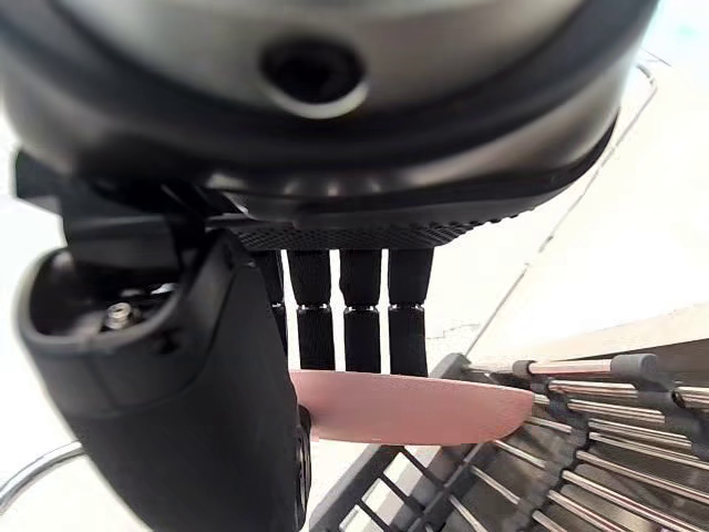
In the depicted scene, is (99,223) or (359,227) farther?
(359,227)

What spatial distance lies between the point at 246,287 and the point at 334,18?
0.044 meters

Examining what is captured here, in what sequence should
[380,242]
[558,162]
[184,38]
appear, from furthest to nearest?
[380,242]
[558,162]
[184,38]

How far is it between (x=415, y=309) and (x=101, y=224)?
0.109 meters

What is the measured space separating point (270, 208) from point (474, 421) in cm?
11.0

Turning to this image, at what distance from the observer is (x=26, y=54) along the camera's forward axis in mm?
41

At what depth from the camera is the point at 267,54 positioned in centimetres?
4.4

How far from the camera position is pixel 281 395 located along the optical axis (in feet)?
0.246

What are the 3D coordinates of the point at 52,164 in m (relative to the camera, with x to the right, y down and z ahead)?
(-0.046, -0.017, 0.051)

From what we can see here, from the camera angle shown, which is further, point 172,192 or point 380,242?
point 380,242

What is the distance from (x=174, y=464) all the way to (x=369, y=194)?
5.8cm

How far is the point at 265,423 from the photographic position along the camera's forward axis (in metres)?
0.068

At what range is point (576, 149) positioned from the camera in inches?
2.48

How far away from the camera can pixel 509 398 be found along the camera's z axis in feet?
0.410

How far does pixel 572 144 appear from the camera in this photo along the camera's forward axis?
62 mm

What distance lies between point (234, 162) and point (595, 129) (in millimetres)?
65

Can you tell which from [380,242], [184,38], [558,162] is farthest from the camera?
[380,242]

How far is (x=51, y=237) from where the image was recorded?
470mm

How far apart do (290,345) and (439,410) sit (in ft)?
0.206

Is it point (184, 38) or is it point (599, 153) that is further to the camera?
point (599, 153)

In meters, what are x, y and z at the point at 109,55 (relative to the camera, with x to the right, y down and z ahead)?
(-0.031, -0.028, 0.042)

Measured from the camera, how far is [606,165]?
1.903ft

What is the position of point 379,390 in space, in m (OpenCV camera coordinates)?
(0.010, 0.040, 0.120)
